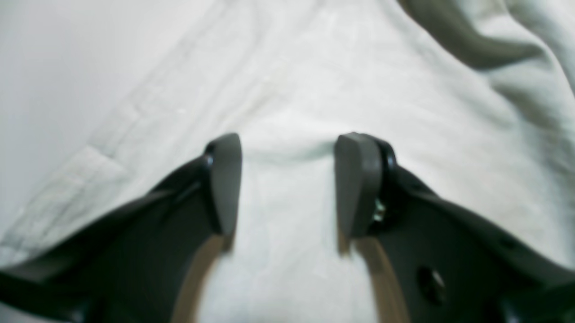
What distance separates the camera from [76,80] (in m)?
0.129

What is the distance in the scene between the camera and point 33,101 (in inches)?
4.81

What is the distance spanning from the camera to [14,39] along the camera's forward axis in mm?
127

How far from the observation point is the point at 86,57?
0.132 metres

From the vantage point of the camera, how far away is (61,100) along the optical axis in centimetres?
12.7

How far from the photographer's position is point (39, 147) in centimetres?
12.1

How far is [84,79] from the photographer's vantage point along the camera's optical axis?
0.429 ft

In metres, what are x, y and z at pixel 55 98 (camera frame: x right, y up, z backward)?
(-0.124, 0.035, -0.126)

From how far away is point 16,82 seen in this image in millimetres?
121

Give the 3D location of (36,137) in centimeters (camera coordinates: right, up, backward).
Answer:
(-12.9, 1.4, -12.1)

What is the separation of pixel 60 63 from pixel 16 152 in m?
0.051

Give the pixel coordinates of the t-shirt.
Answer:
(314, 89)
